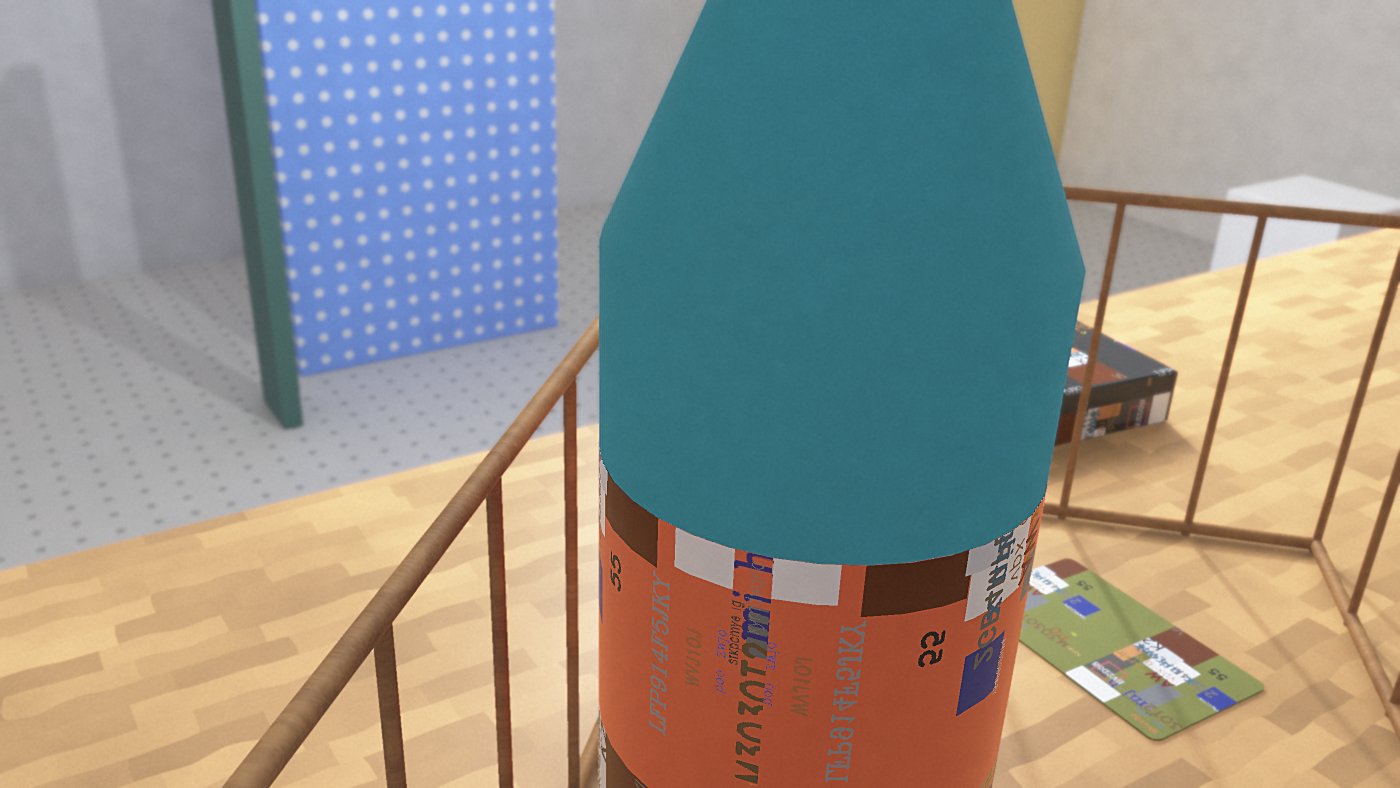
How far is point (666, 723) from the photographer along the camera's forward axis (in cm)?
19.7

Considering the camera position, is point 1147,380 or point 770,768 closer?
point 770,768

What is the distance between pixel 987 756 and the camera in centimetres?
20.7

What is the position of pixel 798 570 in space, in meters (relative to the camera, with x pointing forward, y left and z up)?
(0.174, -0.014, -0.025)

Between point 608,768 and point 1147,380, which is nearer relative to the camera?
point 608,768

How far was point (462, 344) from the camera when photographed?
8.882 feet

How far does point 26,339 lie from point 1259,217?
9.173ft

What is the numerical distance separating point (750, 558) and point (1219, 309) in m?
0.611

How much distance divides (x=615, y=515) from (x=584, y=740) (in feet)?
0.598

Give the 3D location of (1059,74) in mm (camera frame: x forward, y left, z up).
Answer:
(3872, -1156, 1028)

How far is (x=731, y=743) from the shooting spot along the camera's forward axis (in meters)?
0.190

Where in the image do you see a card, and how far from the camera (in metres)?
(1127, 653), 0.401 metres

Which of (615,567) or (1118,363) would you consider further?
(1118,363)

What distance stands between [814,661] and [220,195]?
3.230 m

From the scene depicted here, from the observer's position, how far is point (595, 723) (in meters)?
0.355

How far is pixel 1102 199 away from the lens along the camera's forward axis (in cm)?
42.5

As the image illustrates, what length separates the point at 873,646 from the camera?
0.179 meters

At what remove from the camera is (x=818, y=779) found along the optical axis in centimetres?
19.0
